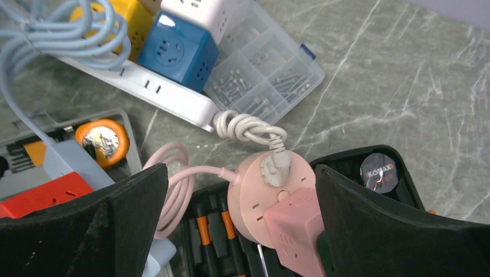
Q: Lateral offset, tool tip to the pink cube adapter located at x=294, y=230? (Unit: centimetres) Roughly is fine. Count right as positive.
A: +4
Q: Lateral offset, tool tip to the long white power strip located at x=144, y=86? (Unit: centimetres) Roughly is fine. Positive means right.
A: -10
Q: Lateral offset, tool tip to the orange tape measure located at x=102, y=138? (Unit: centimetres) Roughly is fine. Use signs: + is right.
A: -17
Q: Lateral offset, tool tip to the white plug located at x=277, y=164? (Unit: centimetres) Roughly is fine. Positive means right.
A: +3
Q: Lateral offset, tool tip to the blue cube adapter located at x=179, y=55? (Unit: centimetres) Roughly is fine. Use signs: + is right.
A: -6
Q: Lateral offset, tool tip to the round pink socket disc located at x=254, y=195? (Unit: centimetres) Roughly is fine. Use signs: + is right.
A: +1
